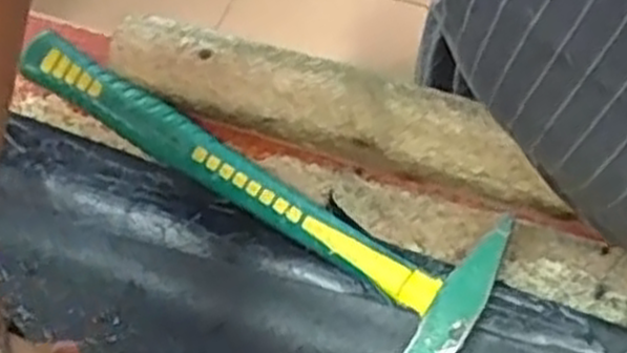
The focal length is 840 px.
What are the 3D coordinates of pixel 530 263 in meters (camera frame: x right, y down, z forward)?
(0.114, 0.045, 0.433)

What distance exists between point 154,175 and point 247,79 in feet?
0.24

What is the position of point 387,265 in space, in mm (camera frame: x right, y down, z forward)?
(37, 45, 418)

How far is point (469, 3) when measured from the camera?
0.935 ft

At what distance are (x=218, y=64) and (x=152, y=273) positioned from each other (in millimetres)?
120

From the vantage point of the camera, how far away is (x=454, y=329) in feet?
1.30

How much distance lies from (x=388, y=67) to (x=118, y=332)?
1353 millimetres

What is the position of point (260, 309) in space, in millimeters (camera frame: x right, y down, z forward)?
(-28, 70, 441)

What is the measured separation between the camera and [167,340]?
1.454ft

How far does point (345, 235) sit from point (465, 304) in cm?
7.0

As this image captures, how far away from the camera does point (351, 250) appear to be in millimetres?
422

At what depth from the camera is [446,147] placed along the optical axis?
43.5cm

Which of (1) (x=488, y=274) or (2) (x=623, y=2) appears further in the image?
(1) (x=488, y=274)

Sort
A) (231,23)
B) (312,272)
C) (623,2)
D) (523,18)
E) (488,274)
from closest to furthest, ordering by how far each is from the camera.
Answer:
(623,2) < (523,18) < (488,274) < (312,272) < (231,23)

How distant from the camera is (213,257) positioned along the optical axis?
45.3 cm

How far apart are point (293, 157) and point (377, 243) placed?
7.9 centimetres

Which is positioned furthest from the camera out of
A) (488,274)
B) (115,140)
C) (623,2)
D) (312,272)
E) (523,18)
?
(115,140)

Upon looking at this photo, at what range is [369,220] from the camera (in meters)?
0.45

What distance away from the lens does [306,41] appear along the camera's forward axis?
174.4cm

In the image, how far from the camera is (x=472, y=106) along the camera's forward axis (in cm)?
43.5

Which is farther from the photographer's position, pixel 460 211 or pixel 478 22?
pixel 460 211

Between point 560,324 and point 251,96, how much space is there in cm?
20.3
